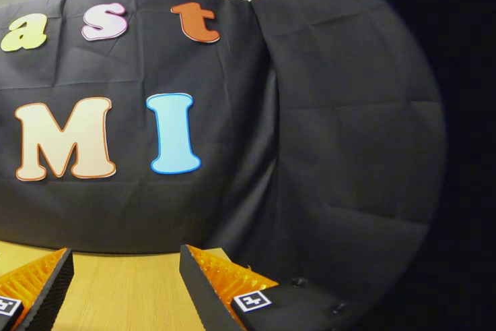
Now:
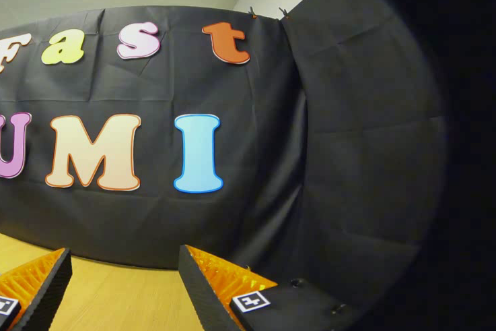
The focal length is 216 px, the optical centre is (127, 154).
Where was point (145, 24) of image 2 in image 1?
[111, 5]
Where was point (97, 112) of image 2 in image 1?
[64, 98]
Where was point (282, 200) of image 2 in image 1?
[259, 176]
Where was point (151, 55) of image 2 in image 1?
[118, 36]
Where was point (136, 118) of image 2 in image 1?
[107, 101]
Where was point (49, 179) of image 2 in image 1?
[20, 173]
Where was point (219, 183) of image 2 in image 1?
[196, 162]
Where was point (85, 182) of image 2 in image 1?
[59, 172]
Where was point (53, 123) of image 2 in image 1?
[18, 112]
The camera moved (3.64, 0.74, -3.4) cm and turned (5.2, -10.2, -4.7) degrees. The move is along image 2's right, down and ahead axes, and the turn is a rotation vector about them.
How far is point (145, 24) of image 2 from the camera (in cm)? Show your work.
Match in image 1: (111, 5)
Lens distortion: too large to triangulate
Estimated depth ~ 80.0 cm
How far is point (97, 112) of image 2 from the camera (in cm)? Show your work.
Match in image 1: (64, 98)
Lens distortion: too large to triangulate
Estimated depth ~ 77.2 cm
